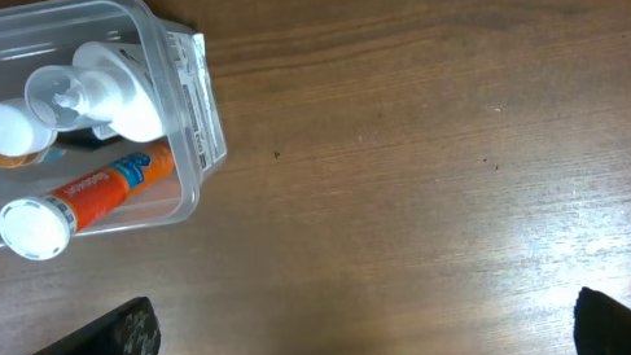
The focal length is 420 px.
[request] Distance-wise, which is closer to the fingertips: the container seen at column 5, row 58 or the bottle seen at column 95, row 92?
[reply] the bottle
